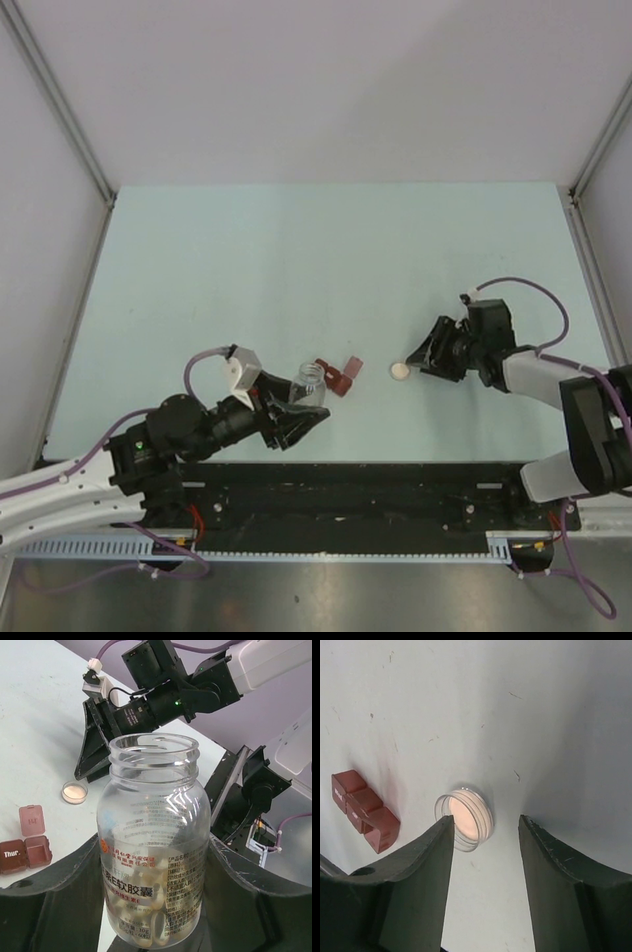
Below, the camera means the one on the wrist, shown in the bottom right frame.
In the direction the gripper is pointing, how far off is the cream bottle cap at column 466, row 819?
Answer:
1.4cm
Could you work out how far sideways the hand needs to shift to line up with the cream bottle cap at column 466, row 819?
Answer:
left: 1.4cm
